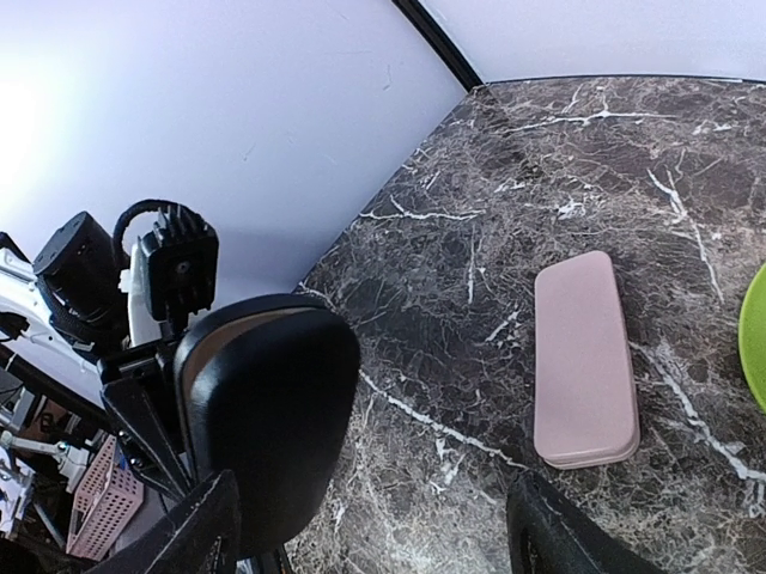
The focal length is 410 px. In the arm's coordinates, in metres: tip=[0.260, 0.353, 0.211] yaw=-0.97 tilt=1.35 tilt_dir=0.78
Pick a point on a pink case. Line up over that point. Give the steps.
Pink case: at (587, 409)
Going straight down, the gripper lands at: (577, 556)
Offset right in the picture ≈ 0.037 m
Offset up in the picture ≈ 0.085 m
Picture right, in the arm's axes = (cos(yaw), sin(yaw)) = (cos(-0.97), sin(-0.97)) = (0.565, -0.825)
Picture up, in the arm's axes = (-sin(yaw), cos(yaw)) = (0.825, 0.565)
Move = offset right * picture right + offset up * picture up = 0.037 * (0.565, -0.825) + 0.085 * (0.825, 0.565) = (0.091, 0.018) m
New position = tip + move = (0.260, 0.353) + (0.091, 0.018) = (0.351, 0.371) m
Length of the move = sqrt(0.091^2 + 0.018^2) = 0.093 m
Lined up to begin with (within 0.02 m)? 0.093 >= 0.02, so no
